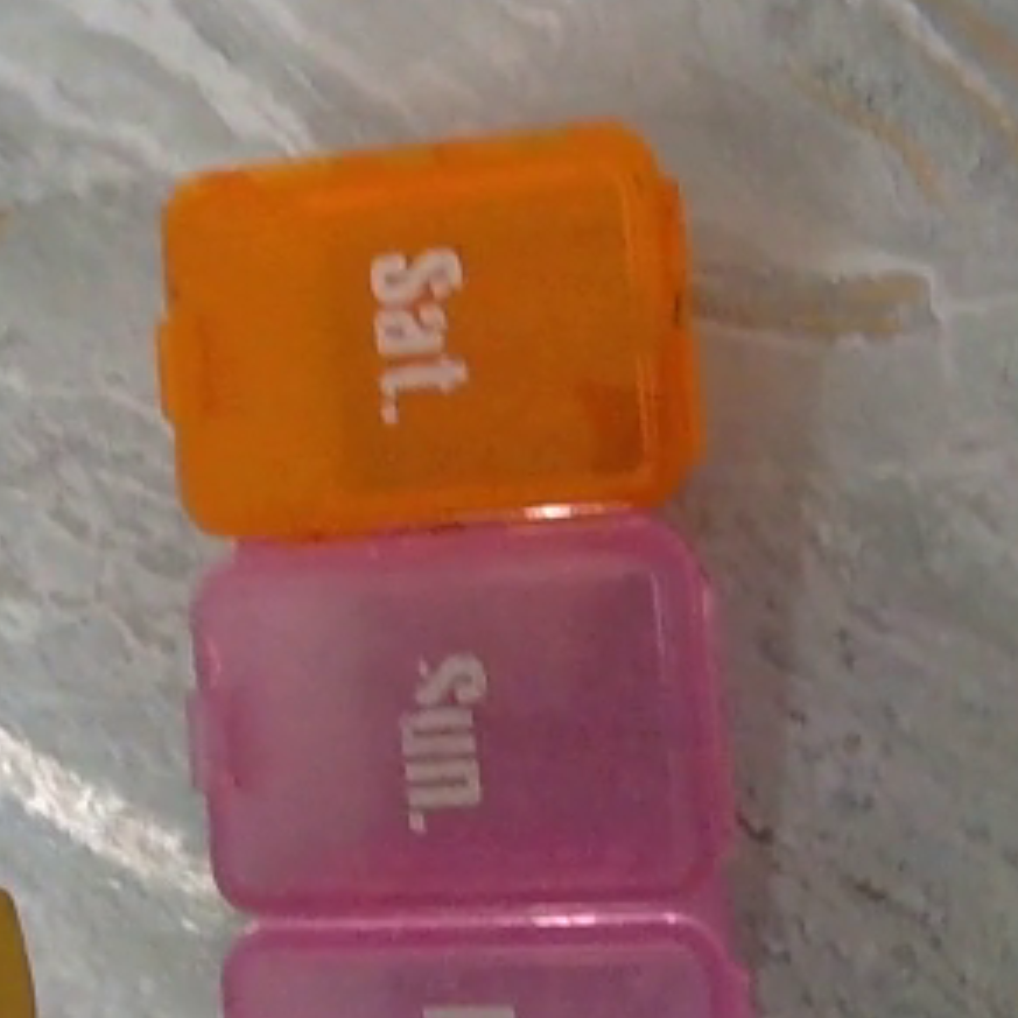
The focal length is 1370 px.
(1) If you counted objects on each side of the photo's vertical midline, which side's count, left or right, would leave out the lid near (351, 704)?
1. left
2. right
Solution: 2
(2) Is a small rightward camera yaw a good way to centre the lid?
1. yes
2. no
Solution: 2
